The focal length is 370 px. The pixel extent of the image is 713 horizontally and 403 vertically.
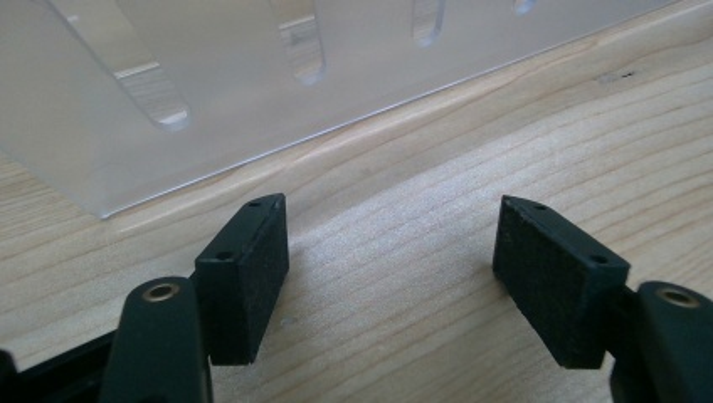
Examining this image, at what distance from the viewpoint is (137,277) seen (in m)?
0.136

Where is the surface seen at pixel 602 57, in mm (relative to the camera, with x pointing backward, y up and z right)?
(-189, 75, 128)

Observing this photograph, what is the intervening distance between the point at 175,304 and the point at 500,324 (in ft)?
0.368

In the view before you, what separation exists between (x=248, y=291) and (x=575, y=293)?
6.7cm

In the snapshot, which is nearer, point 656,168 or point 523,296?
point 523,296

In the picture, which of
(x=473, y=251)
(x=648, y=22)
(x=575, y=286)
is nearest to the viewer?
(x=575, y=286)

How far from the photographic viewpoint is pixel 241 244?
0.076 m

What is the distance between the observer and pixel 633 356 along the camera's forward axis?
6.6cm

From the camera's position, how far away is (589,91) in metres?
0.179

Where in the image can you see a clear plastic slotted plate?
(253,83)

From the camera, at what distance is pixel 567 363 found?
0.255ft

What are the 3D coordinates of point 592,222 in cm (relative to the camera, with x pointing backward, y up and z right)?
(-14.9, -0.8, 9.7)

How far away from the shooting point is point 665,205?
5.95 inches

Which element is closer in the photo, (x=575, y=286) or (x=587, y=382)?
(x=575, y=286)

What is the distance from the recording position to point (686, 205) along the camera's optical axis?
0.151 m

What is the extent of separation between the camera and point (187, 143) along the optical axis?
139 millimetres

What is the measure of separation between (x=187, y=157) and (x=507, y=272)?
12.3 cm

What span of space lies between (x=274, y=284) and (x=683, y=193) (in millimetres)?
172
